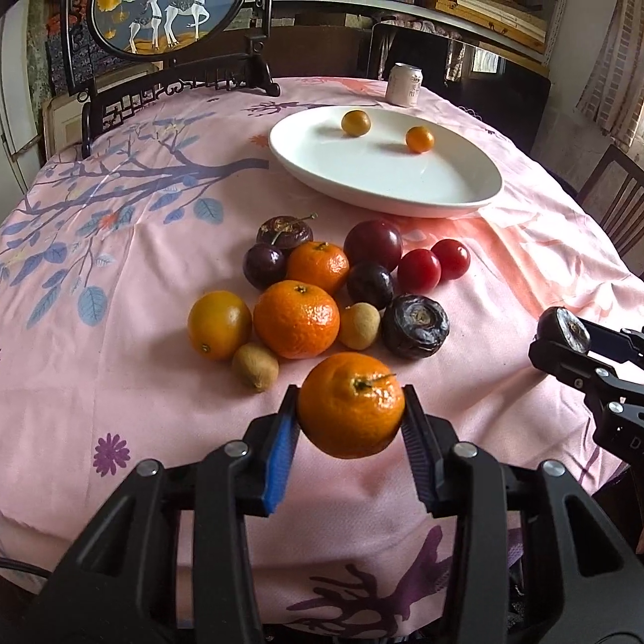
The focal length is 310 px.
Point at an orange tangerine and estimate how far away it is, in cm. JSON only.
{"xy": [350, 404], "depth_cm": 9.4}
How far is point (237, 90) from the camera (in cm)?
47.5
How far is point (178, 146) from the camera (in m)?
0.306
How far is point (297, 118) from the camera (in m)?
0.307
